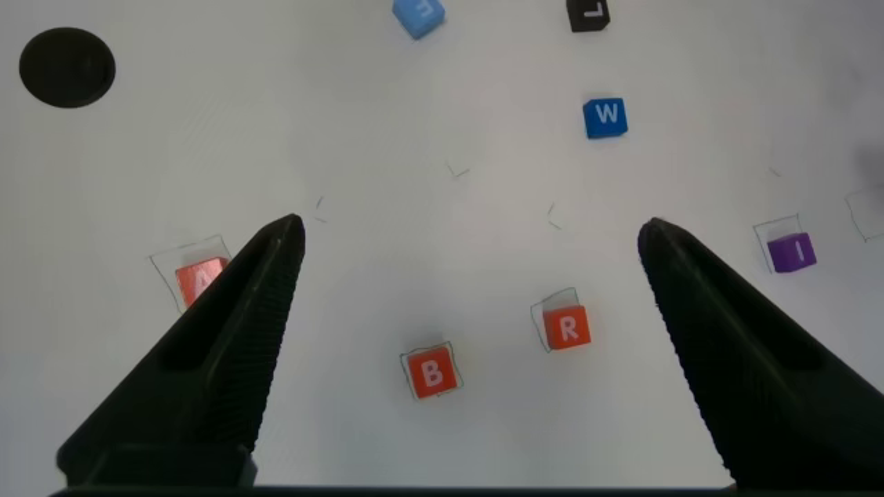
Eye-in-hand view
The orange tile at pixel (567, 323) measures 33 mm across.
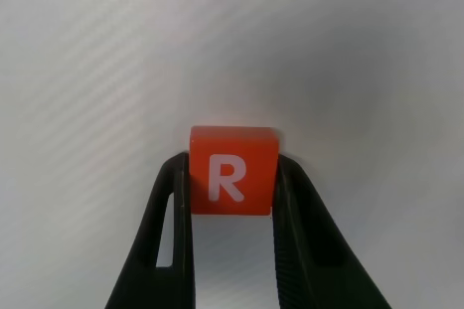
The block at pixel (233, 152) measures 29 mm across.
